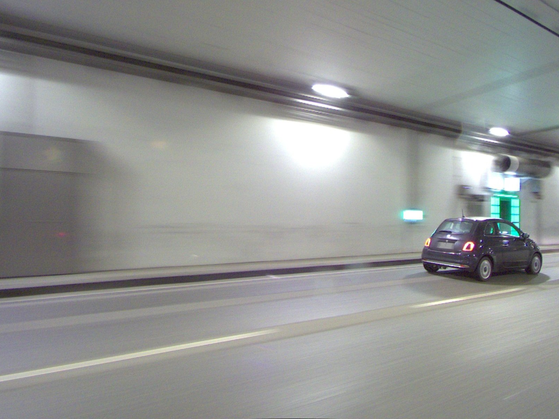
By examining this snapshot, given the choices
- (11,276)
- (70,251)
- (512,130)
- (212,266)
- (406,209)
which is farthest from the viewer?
(512,130)

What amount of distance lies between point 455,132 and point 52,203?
43.4ft

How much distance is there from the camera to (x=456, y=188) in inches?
537

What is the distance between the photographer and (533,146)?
1642cm

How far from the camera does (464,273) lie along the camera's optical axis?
7.56m

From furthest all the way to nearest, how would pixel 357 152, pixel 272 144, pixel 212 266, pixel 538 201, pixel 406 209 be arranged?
pixel 538 201 → pixel 406 209 → pixel 357 152 → pixel 272 144 → pixel 212 266

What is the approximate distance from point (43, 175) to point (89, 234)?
144cm

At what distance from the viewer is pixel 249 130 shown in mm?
9484

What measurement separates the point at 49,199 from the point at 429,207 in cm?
1186

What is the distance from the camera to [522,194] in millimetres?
16151

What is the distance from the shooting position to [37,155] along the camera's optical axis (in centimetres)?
713

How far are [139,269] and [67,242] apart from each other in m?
1.50

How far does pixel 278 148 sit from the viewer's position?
32.5ft

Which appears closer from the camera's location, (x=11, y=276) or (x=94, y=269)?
(x=11, y=276)

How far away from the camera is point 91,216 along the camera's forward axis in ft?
25.4

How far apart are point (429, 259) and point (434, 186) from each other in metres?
6.40

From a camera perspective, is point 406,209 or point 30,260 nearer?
point 30,260

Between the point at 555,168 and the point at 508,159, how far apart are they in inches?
199

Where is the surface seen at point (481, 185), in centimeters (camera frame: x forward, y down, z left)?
(1449, -100, -876)

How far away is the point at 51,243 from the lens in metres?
7.20

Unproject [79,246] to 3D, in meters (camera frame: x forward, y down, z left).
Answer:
(7.45, 0.74, 4.19)

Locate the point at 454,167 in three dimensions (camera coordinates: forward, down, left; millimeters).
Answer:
(13674, -1636, -7114)

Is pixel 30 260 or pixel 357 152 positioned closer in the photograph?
pixel 30 260
